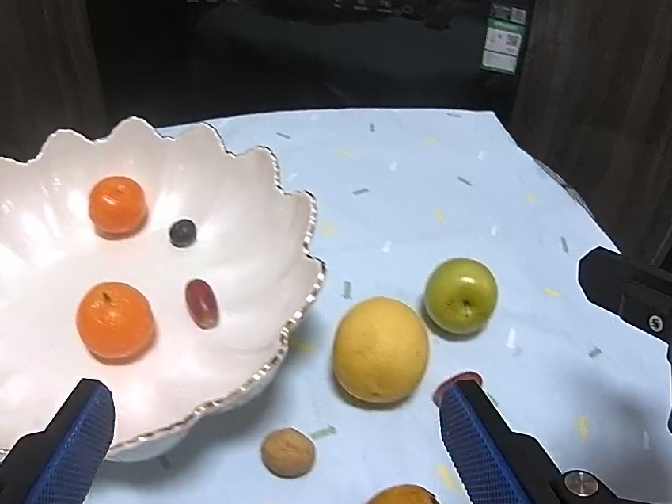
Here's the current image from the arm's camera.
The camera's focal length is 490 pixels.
Prompt: Which do you think is wider in real life, the small brown round fruit at [289, 451] or the yellow fruit at [381, 337]?
a. the yellow fruit b. the small brown round fruit
Response: a

Prompt: is the small brown round fruit at [289, 451] left or right of the green apple at [461, 297] in this picture?
a. left b. right
Response: a

Prompt: Select down or up: on screen, which way is the small brown round fruit at [289, 451] from the green apple at [461, 297]?
a. up b. down
Response: b

Prompt: Which direction on screen, down or up, brings the yellow fruit at [381, 337] to the small brown round fruit at [289, 451]?
a. down b. up
Response: a

